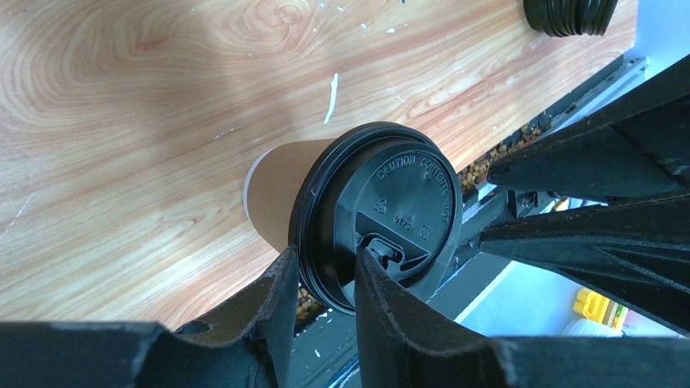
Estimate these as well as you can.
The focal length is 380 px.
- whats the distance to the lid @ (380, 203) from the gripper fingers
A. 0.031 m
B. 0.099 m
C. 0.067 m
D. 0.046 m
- A
